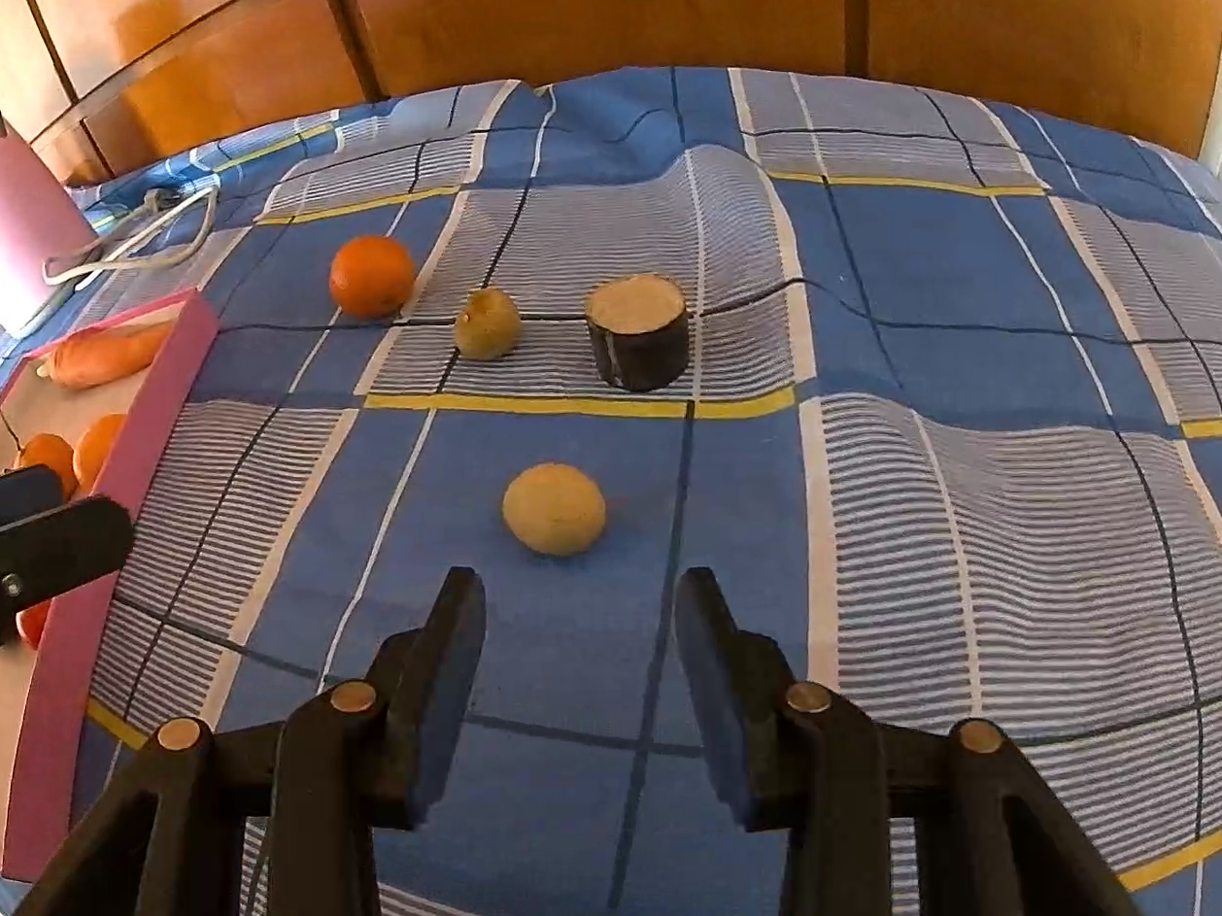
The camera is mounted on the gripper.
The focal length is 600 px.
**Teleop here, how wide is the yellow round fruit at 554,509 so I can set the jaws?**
The yellow round fruit at 554,509 measures 29mm across.

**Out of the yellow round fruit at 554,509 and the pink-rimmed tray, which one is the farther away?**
Of the yellow round fruit at 554,509 and the pink-rimmed tray, the one with the larger depth is the pink-rimmed tray.

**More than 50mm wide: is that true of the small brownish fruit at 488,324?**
no

